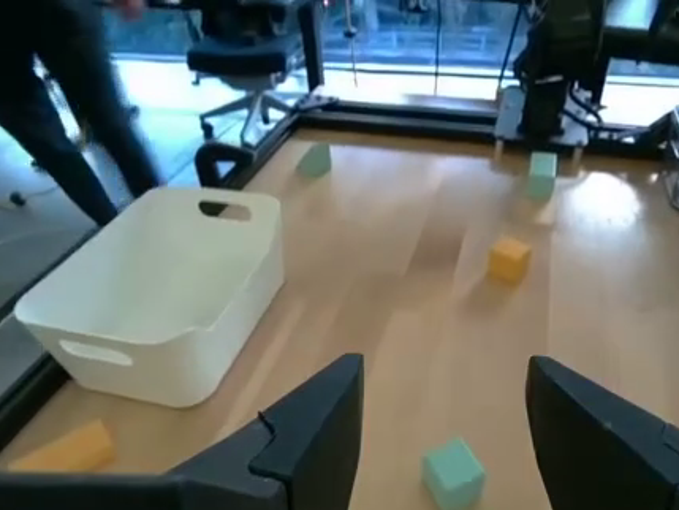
Should a centred tool travel away from or towards the right side of the frame to grab the teal block at 542,160? towards
In the picture, is moving to the white bin at 144,311 from the centre a move away from or towards the right edge? away from
Suppose the right side of the image were blacked out. Would the teal block at 542,160 be hidden? yes
